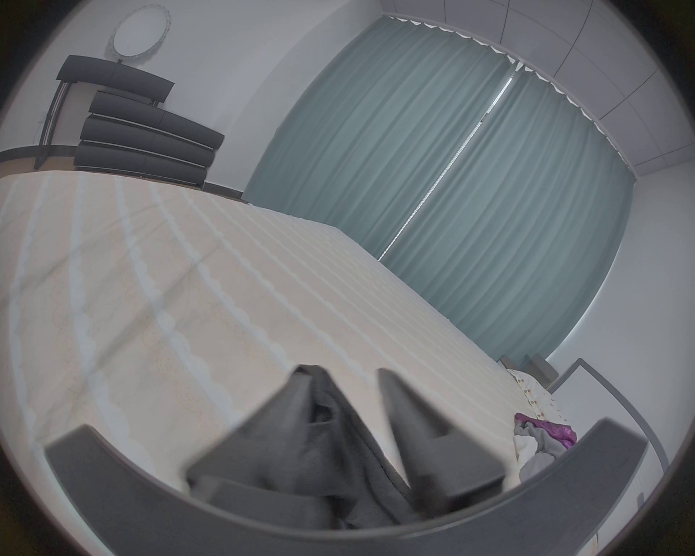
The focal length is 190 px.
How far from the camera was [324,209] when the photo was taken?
5.020 ft

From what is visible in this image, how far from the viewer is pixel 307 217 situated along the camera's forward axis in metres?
1.593

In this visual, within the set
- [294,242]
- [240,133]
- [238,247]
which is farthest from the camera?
[240,133]

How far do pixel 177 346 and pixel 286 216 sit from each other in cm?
64.9

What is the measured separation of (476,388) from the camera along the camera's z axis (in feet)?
1.373

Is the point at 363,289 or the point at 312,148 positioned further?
the point at 312,148

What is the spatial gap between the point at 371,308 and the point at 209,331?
0.348 metres

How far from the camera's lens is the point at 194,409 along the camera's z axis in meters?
0.093

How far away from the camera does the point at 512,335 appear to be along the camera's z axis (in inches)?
44.89

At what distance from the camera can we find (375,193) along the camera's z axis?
136.8cm

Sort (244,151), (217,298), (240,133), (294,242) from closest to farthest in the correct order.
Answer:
(217,298) < (294,242) < (240,133) < (244,151)

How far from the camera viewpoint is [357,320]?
0.354 metres

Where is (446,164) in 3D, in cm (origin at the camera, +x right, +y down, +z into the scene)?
(73.9, -83.1, 115.2)

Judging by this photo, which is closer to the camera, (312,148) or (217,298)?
(217,298)

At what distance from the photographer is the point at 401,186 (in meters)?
1.293

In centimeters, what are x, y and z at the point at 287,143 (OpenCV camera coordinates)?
(-57.5, -131.8, 155.0)

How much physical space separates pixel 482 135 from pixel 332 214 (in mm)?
1375

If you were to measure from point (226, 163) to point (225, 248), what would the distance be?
185.2 cm

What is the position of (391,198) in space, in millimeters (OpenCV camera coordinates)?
(342, -598, 1332)

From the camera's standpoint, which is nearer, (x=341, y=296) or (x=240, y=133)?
(x=341, y=296)

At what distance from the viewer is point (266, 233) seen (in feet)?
1.420

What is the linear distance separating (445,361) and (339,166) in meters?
1.551

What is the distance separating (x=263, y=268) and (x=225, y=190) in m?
1.929
